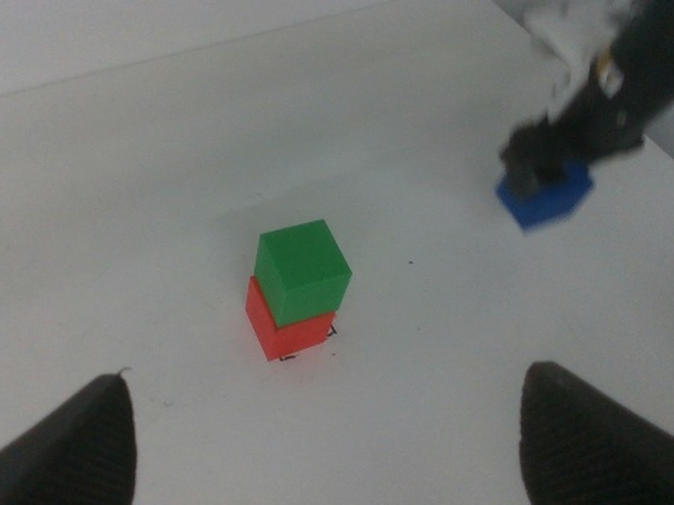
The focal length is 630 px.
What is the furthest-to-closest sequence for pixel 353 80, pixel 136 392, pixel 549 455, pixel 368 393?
pixel 353 80, pixel 368 393, pixel 136 392, pixel 549 455

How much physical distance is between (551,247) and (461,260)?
0.092m

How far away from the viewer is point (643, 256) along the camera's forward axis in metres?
0.610

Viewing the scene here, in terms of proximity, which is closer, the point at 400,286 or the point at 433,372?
the point at 433,372

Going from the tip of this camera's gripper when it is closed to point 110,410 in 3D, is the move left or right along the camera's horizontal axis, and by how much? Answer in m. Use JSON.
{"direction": "left", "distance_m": 0.036}

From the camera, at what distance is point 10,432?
425mm

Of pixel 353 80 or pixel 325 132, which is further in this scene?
pixel 353 80

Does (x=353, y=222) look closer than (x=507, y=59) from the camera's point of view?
Yes

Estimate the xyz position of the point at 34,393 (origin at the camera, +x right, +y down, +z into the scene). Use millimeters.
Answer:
(-214, 100, 443)

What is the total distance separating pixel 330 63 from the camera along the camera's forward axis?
2.306 ft

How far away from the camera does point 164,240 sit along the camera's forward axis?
1.757 ft

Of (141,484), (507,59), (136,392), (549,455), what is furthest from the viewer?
(507,59)

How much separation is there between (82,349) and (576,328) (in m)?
0.402

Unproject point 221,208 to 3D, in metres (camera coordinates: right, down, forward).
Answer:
(-0.104, -0.040, 0.565)

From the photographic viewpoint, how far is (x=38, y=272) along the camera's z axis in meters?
0.498

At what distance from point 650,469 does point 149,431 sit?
1.345 ft

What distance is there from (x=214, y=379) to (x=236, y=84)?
13.04 inches

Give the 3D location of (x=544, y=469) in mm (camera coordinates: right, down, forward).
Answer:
(35, 37, 110)

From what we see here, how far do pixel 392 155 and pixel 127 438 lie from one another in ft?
1.801

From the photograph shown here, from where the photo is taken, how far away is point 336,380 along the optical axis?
1.595 feet

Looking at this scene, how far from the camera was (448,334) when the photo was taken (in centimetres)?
52.7

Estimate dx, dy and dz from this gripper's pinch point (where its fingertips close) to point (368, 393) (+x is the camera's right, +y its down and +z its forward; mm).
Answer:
(25, 79, 367)

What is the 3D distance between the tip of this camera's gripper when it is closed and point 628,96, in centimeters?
35.5

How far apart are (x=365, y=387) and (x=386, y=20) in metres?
0.471

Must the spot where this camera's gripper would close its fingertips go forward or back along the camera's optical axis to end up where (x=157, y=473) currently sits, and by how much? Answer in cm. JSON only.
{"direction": "forward", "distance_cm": 30.7}

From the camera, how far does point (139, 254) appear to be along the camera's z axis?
0.523 metres

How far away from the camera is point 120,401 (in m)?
0.108
